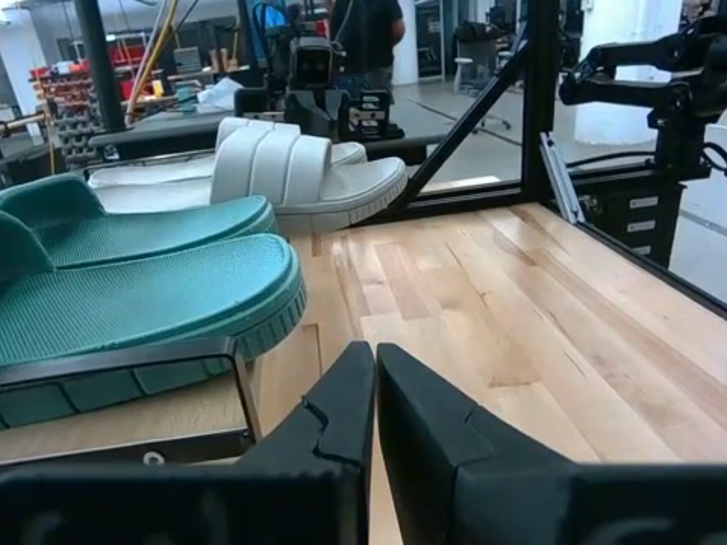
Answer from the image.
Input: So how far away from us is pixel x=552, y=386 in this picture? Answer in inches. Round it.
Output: Approx. 15 inches.
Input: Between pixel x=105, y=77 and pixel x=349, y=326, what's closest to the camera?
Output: Pixel x=349, y=326.
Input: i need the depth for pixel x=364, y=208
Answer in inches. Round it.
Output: Approx. 16 inches.
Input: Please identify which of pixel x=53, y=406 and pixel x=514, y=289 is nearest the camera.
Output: Pixel x=53, y=406.
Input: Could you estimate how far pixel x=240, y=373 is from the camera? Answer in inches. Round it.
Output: Approx. 7 inches.
